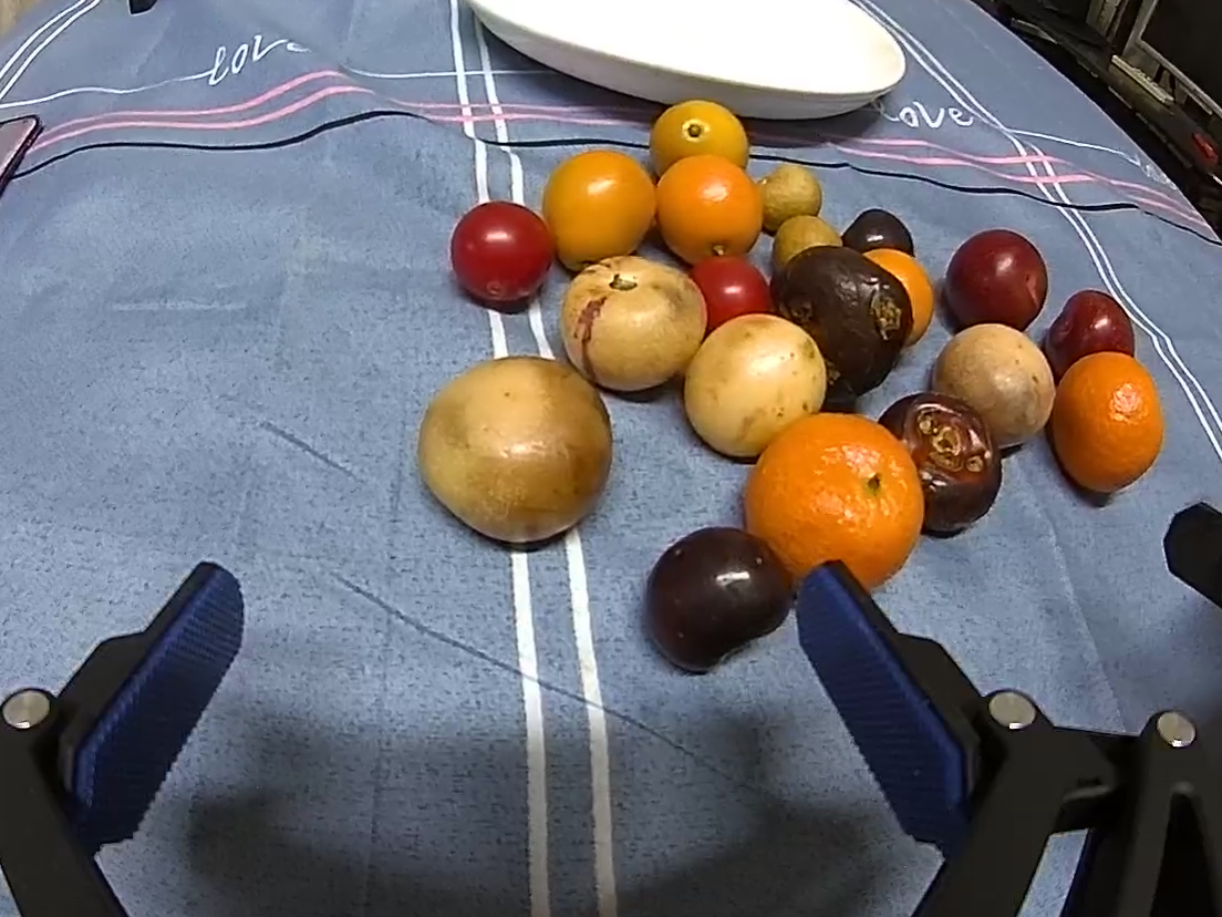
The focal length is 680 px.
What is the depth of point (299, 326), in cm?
20.1
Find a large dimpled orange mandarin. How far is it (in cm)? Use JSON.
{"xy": [594, 196], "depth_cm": 20.6}
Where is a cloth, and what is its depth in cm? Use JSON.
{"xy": [453, 851], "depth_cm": 11.2}
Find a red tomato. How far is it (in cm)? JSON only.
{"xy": [503, 246], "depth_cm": 19.7}
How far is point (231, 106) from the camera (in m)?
0.285
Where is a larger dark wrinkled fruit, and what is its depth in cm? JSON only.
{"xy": [840, 296], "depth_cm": 17.0}
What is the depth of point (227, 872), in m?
0.103
